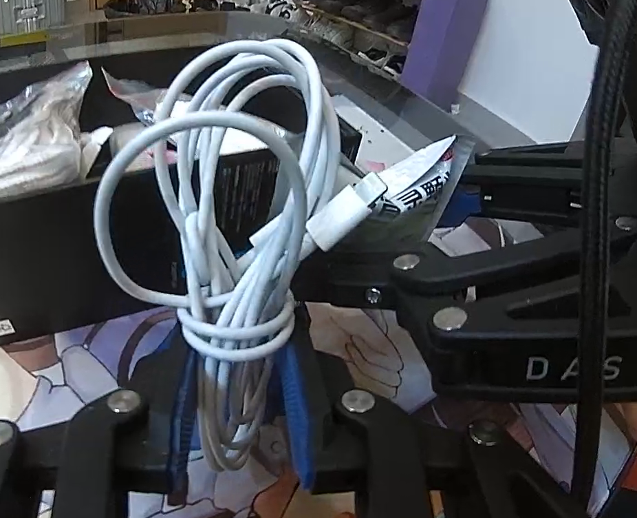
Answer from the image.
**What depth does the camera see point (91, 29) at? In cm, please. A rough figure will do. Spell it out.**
Forty-two centimetres.

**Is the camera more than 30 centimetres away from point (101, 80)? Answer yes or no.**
No.

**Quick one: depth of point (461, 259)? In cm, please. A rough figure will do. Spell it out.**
Ten centimetres.

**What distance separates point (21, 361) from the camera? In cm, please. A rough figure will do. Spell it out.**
Fourteen centimetres.

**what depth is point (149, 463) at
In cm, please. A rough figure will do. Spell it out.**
Seven centimetres.

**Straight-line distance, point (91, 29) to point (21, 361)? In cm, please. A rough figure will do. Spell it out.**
Forty-six centimetres.

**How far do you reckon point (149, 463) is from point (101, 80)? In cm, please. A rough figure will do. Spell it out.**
Twenty centimetres.

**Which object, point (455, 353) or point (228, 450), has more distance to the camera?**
Point (228, 450).

